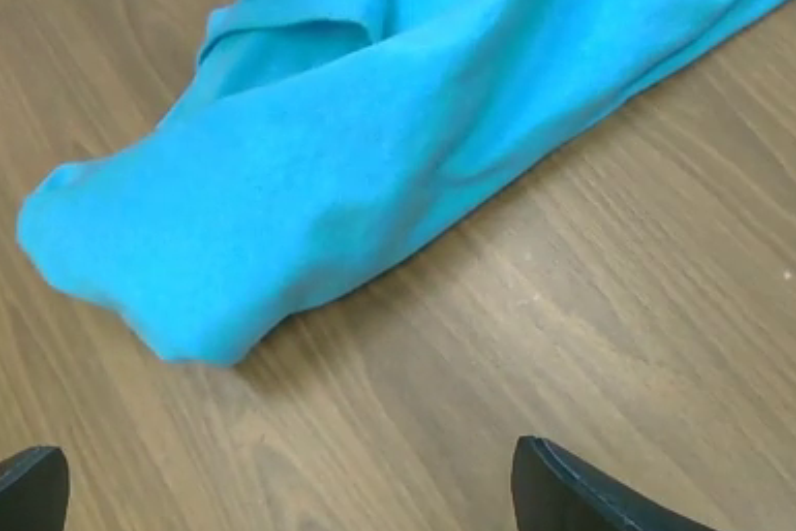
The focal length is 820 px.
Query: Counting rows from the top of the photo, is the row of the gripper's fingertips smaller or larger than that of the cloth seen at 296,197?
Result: larger
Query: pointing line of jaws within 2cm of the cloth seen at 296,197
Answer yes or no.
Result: no
